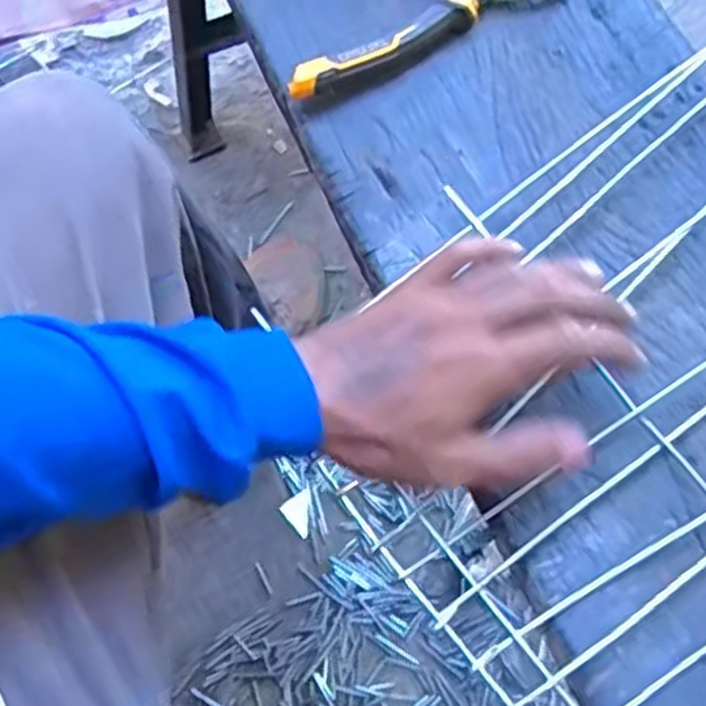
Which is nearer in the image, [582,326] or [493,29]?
[582,326]

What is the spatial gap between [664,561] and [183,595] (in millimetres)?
508

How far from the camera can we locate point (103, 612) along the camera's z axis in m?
0.37

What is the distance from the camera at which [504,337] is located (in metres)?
0.37

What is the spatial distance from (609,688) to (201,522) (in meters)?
0.50

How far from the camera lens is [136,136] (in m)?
0.40

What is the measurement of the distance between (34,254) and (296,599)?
520 millimetres

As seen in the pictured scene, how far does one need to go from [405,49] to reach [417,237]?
123 mm

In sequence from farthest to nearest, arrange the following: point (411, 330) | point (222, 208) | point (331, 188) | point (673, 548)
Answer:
point (222, 208)
point (331, 188)
point (673, 548)
point (411, 330)

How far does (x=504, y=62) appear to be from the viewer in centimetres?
51.3

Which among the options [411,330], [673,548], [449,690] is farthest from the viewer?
[449,690]

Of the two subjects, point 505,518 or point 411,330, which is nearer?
point 411,330

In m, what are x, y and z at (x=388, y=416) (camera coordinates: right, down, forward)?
(0.015, 0.027, 0.360)

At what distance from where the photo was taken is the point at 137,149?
40.0cm

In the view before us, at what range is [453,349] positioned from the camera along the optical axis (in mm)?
364

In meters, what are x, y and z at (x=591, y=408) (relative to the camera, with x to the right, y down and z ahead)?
(0.125, 0.029, 0.437)

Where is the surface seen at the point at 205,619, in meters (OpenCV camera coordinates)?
(-0.140, 0.252, 0.784)

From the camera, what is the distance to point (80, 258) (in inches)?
14.32

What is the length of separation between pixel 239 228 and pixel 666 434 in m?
0.60

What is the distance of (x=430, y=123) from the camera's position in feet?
1.63

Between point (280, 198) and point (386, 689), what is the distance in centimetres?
52.4

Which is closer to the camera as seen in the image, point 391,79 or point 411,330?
point 411,330

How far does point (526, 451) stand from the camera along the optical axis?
1.220 feet
